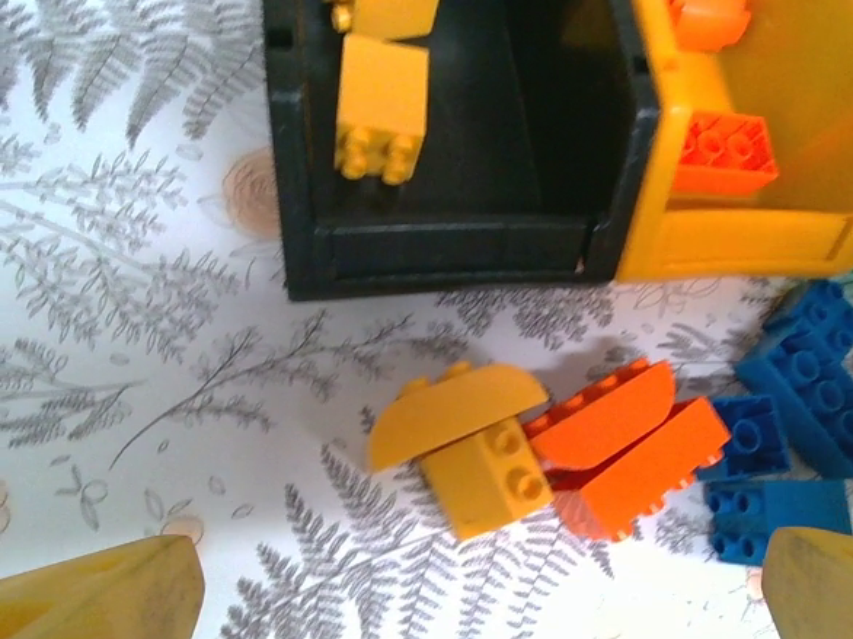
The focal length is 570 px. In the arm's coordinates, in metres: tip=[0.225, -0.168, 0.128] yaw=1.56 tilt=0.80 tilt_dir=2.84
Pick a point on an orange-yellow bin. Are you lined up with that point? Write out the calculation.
Orange-yellow bin: at (759, 240)
Going straight down, the gripper lands at: (387, 542)
Offset right in the image ~ 0.139 m
Offset up in the image ~ 0.114 m
Image right, in the arm's axes = (cos(yaw), sin(yaw)) = (cos(1.56), sin(1.56)) = (0.011, 1.000)
Image up, in the arm's axes = (-sin(yaw), cos(yaw)) = (-1.000, 0.011)
Move = offset right * image right + offset up * image up = 0.139 * (0.011, 1.000) + 0.114 * (-1.000, 0.011) = (-0.112, 0.140) m
Goal = tip + move = (0.225, -0.168) + (-0.112, 0.140) = (0.113, -0.028) m
Length of the move = sqrt((-0.112)**2 + 0.140**2) = 0.179 m
Lined up (within 0.02 m)? 0.179 >= 0.02, so no
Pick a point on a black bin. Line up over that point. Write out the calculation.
Black bin: at (437, 261)
Going straight down, the gripper lands at: (387, 542)
Offset right in the image ~ 0.009 m
Offset up in the image ~ 0.091 m
Image right, in the arm's axes = (cos(yaw), sin(yaw)) = (cos(1.56), sin(1.56)) = (0.011, 1.000)
Image up, in the arm's axes = (-sin(yaw), cos(yaw)) = (-1.000, 0.011)
Move = offset right * image right + offset up * image up = 0.009 * (0.011, 1.000) + 0.091 * (-1.000, 0.011) = (-0.091, 0.010) m
Goal = tip + move = (0.225, -0.168) + (-0.091, 0.010) = (0.134, -0.158) m
Length of the move = sqrt((-0.091)**2 + 0.010**2) = 0.092 m
Lined up already (within 0.02 m)? 0.092 >= 0.02, so no
